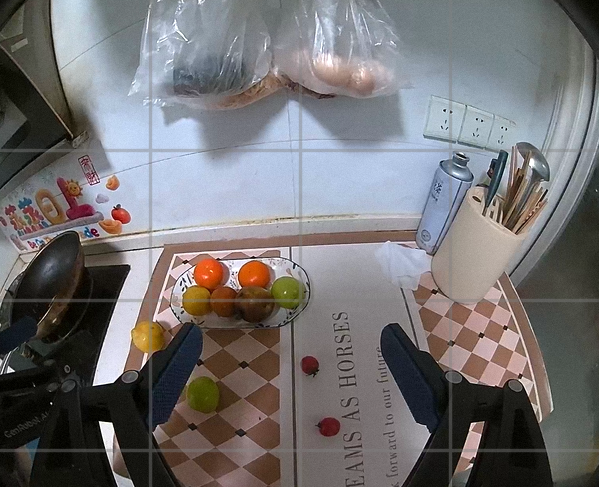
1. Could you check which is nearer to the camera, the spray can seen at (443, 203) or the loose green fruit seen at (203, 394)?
loose green fruit
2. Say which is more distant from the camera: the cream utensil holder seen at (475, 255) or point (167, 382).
cream utensil holder seen at (475, 255)
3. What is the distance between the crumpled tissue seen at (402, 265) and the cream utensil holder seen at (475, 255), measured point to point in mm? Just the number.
172
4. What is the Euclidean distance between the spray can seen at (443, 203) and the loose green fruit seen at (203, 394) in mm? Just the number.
554
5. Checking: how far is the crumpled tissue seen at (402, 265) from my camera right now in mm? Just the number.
499
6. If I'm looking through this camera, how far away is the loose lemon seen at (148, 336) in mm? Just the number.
349
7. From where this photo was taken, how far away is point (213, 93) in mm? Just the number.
269
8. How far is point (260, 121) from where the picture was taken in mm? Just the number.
396
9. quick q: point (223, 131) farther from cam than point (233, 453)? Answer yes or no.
Yes
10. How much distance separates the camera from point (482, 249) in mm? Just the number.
344
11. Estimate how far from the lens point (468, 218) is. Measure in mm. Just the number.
358
